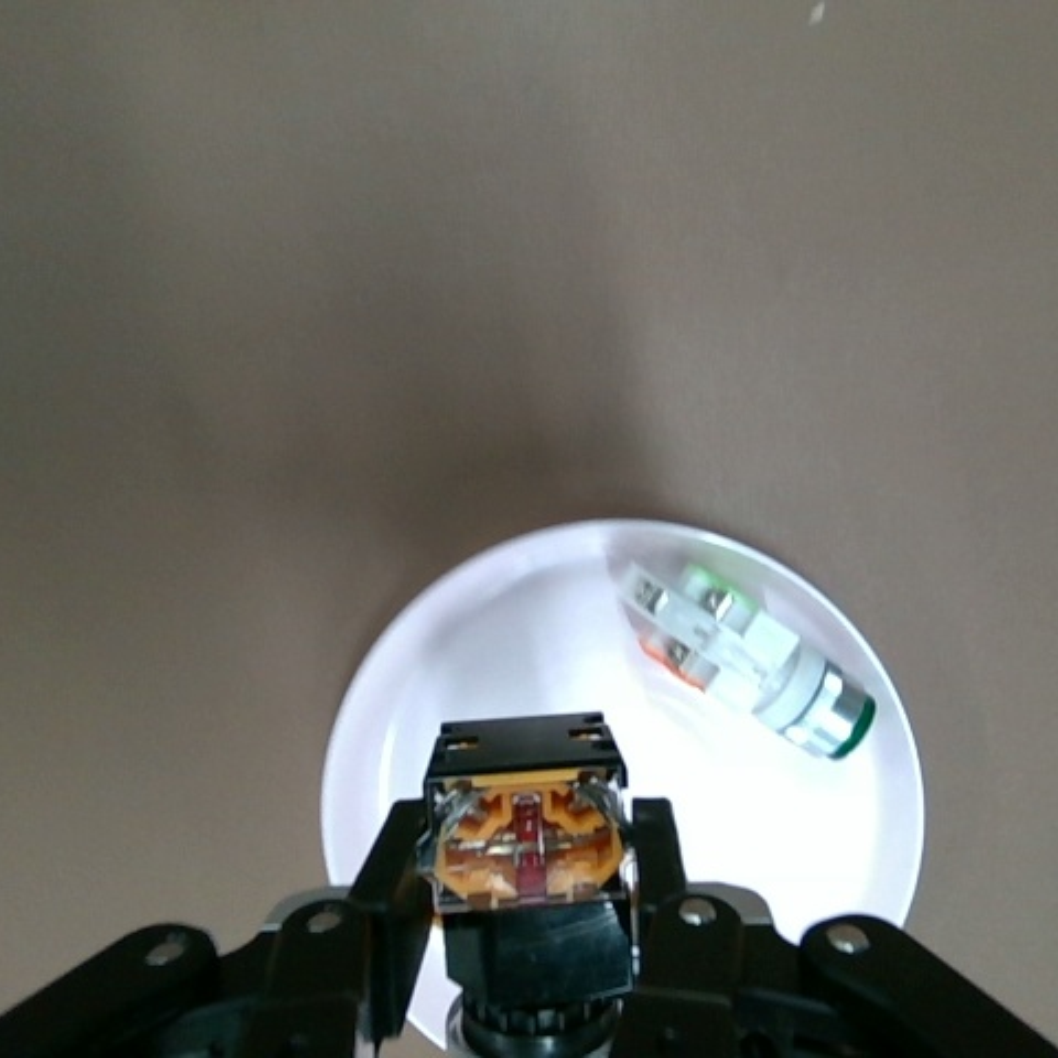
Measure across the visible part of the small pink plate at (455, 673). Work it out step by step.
True size ≈ 17.5 cm
Opposite edges: (351, 684), (918, 755)
Size in the image = √((918 − 351)² + (755 − 684)²) = 571 px
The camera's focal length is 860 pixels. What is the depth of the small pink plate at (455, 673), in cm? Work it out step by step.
Depth = focal length × true size ÷ size in the image = 860 × 17.5 ÷ 571 = 26.4 cm
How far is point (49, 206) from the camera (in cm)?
27.3
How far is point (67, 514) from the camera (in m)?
0.278
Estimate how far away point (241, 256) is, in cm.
27.3
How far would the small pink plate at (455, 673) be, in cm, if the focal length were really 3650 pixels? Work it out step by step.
Depth = focal length × true size ÷ size in the image = 3650 × 17.5 ÷ 571 = 111.9 cm
